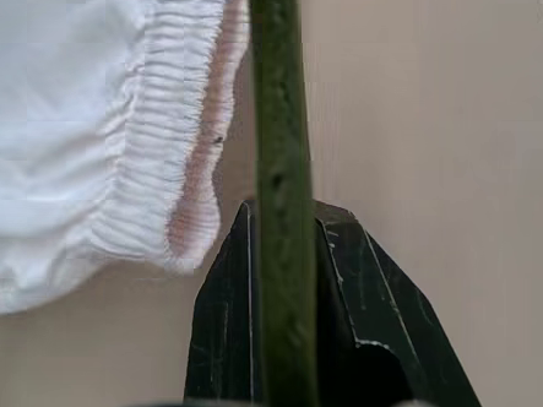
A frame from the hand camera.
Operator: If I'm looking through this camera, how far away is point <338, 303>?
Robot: 6.5 cm
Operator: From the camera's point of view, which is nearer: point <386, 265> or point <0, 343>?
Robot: point <386, 265>
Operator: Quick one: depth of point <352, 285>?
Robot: 6.7 cm
